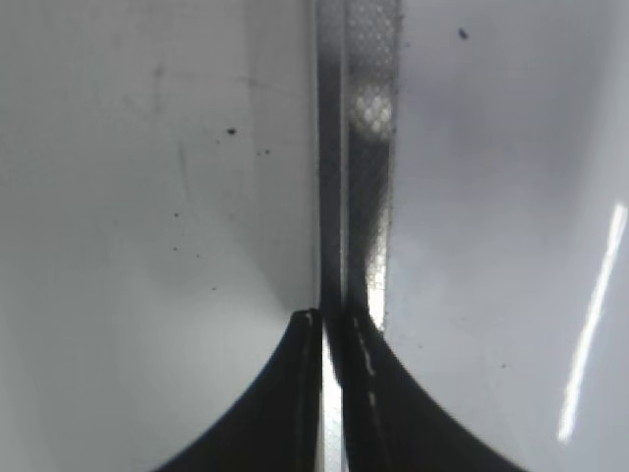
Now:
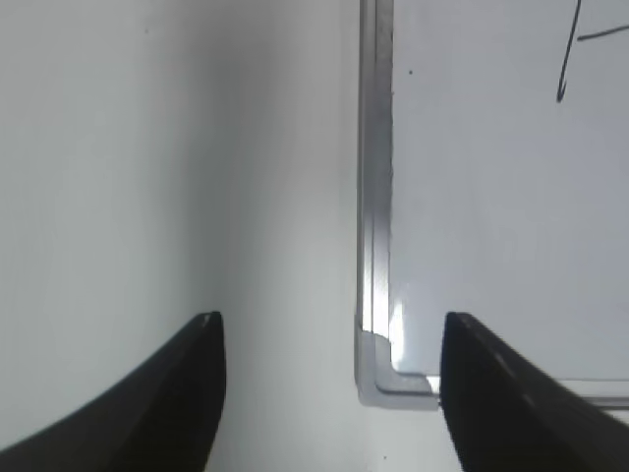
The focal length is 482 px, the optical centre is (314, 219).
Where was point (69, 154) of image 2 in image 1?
out of view
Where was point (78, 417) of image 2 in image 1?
on the gripper
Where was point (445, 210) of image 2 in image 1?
out of view
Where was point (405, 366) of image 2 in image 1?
out of view
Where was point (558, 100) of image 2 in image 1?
out of view
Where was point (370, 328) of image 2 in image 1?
out of view
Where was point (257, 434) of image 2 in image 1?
out of view
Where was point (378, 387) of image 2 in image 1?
out of view
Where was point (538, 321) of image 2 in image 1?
out of view
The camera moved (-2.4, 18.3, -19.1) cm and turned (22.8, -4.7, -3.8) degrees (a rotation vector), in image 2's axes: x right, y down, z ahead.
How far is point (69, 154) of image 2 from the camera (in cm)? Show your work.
Match in image 1: out of view, so can't triangulate
Estimated depth ≈ 30.0 cm
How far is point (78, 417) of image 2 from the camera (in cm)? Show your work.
Match in image 1: it moves with the camera, so can't triangulate
Estimated depth ≈ 7.6 cm
